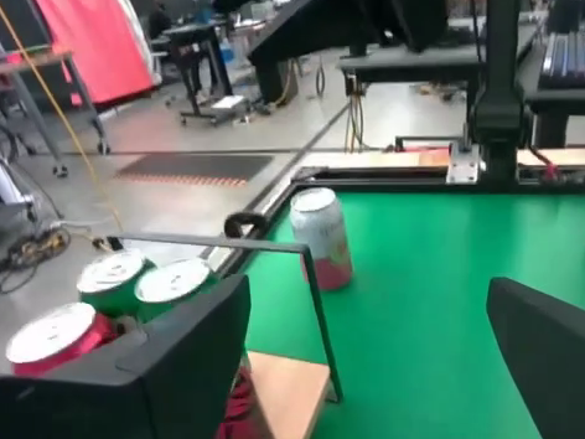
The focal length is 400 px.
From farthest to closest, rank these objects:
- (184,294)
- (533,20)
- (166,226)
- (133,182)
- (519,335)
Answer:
(133,182) > (166,226) > (533,20) > (184,294) > (519,335)

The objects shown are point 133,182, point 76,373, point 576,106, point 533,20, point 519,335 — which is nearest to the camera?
point 76,373

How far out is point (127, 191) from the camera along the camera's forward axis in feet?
10.742

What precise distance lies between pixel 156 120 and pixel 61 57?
4.146 ft

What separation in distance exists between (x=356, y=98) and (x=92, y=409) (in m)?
1.243

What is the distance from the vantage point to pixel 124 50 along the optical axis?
5.250m

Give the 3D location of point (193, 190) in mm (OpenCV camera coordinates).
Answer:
(-711, -212, 3027)

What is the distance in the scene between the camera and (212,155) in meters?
3.569

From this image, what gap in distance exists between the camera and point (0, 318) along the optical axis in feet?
7.120

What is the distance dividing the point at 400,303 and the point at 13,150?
333.7 cm

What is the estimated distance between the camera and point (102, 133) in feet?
14.591

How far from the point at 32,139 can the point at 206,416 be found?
5.136m

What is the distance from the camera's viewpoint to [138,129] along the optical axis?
15.594 ft

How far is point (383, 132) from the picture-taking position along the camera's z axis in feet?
10.519

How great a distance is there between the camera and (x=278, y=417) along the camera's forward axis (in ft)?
1.086

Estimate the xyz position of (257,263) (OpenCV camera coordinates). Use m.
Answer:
(-0.051, 0.066, 0.607)

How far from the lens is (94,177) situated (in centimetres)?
352.9

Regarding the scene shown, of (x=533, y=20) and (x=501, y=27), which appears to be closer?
(x=501, y=27)

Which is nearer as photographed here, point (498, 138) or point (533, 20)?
point (498, 138)

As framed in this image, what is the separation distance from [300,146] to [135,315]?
10.139ft

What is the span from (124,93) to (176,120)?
43.33 inches

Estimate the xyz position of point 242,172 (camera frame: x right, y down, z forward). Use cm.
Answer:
(-37.3, -35.4, 312.5)

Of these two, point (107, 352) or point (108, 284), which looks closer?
point (107, 352)
